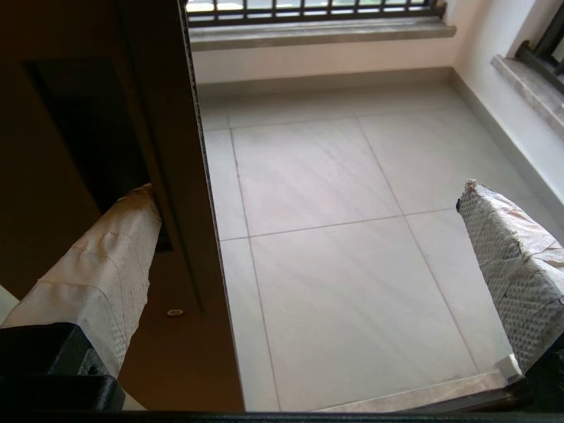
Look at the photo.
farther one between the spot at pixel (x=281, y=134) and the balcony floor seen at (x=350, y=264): The spot at pixel (x=281, y=134)
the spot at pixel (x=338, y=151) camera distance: 5.5 feet
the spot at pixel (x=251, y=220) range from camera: 4.7 feet
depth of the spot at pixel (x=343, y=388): 3.6 feet
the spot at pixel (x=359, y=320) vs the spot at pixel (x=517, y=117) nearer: The spot at pixel (x=359, y=320)
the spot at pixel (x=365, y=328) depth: 3.9 feet
